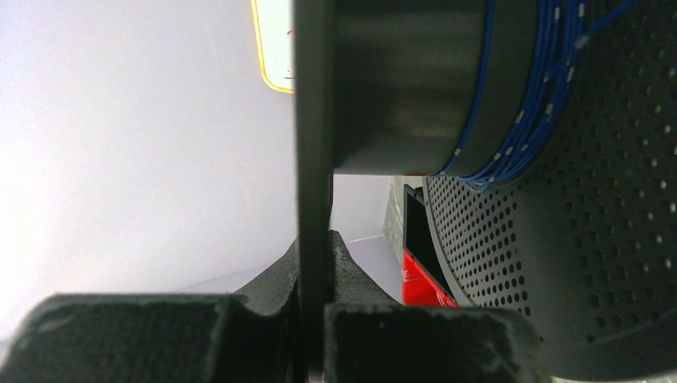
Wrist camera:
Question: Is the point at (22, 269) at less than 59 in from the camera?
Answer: Yes.

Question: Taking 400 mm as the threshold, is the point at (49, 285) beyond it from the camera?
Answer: Yes.

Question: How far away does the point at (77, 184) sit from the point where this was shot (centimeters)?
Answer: About 54.8 cm.

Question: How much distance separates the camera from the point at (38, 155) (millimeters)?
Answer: About 498 mm.

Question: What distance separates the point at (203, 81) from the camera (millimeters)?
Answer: About 495 mm.

